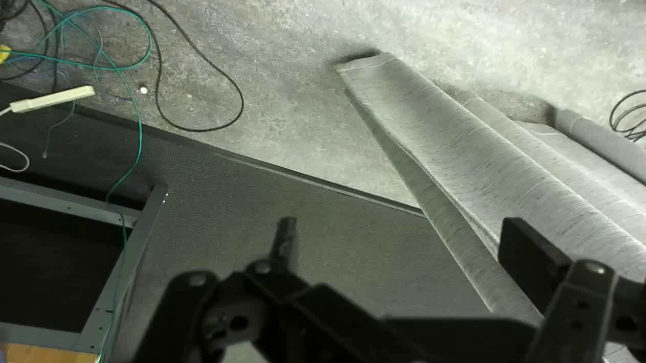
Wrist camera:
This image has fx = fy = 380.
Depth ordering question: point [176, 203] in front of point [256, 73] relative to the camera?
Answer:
No.
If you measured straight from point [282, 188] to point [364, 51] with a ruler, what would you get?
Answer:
62 cm.
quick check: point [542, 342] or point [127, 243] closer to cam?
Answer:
Point [542, 342].
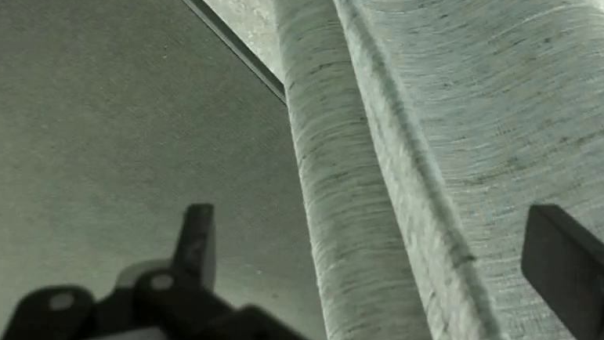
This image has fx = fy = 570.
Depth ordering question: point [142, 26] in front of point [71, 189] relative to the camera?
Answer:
Yes.
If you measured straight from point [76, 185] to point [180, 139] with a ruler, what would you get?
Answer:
41 cm.
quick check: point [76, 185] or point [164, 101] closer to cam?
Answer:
Point [164, 101].
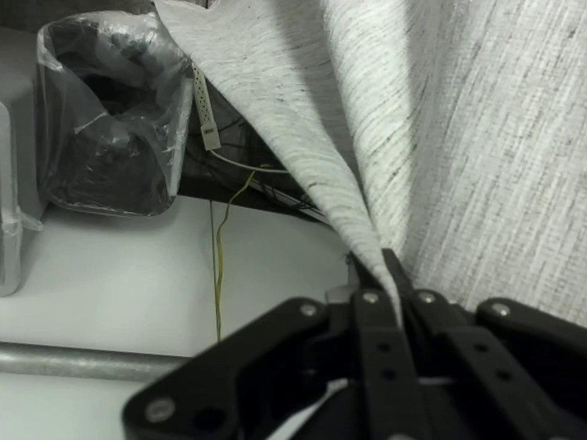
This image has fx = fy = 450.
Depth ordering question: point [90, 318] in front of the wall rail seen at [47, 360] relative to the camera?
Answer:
No.
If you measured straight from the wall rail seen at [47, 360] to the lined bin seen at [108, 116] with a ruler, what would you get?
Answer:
62 cm.
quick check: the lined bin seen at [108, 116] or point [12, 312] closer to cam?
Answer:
Point [12, 312].
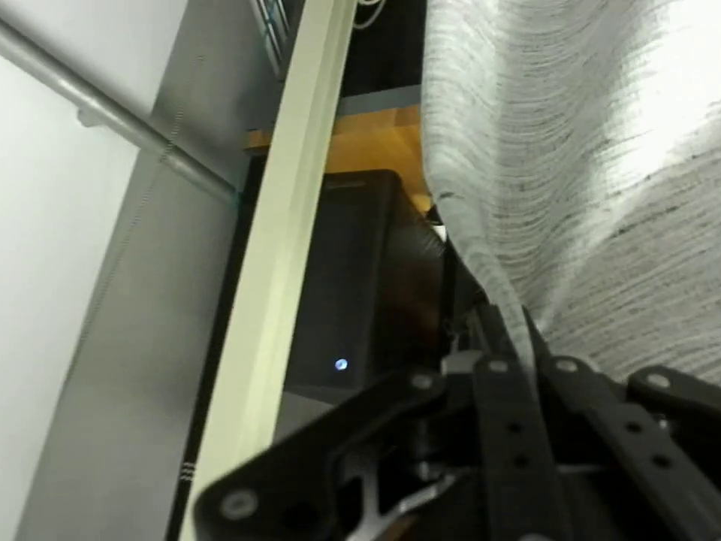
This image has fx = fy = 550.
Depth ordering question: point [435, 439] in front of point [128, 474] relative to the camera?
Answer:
Yes.
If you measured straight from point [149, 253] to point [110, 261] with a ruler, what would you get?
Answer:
10 cm.
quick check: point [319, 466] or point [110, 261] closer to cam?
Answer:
Point [319, 466].
